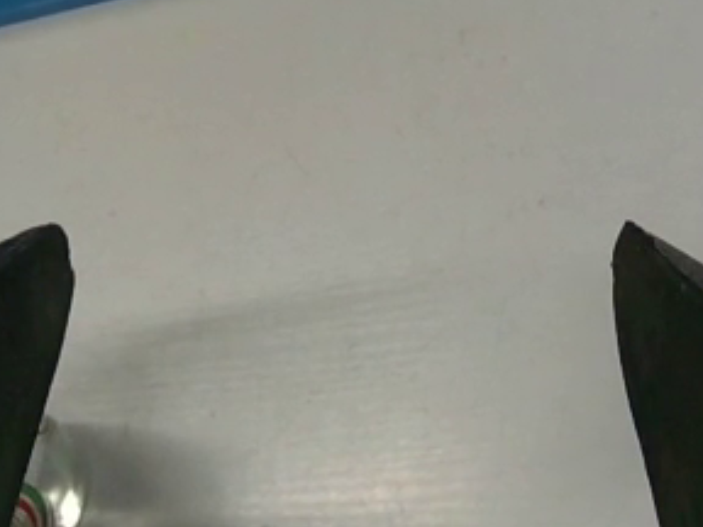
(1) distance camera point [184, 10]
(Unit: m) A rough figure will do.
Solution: Its depth is about 0.47 metres.
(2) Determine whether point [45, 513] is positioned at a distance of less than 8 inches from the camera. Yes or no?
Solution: No
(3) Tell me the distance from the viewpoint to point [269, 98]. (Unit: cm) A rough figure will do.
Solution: Roughly 44 centimetres.
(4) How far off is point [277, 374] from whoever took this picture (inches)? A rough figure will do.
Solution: Point [277, 374] sits about 15 inches away.
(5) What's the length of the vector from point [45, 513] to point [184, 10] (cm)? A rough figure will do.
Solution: About 24 centimetres, straight-line.
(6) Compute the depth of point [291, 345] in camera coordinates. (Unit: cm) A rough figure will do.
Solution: 39 centimetres from the camera.
